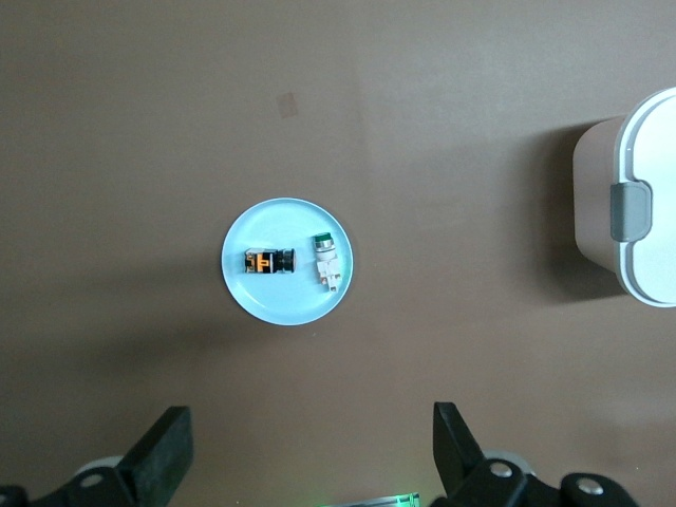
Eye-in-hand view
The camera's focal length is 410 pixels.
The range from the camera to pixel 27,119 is 22 in.
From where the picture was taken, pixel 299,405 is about 25 in away.
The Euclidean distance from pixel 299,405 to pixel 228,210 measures 13 in.
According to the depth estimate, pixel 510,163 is 22 in from the camera.
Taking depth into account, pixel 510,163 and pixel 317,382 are 17 in apart.
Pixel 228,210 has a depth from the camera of 23 in.
